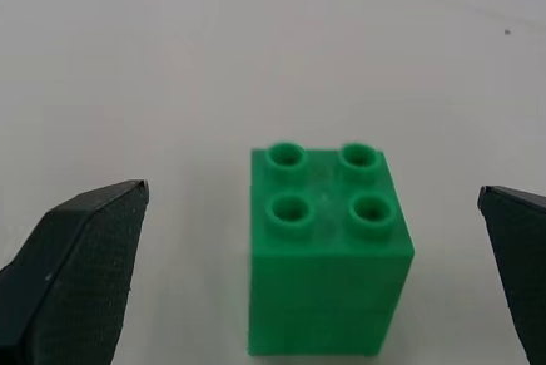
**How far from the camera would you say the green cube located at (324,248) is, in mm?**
About 93 mm from the camera.

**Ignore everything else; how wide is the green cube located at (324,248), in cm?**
Somewhere near 3.0 cm.

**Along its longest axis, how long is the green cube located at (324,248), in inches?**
It comes to about 1.9 in.

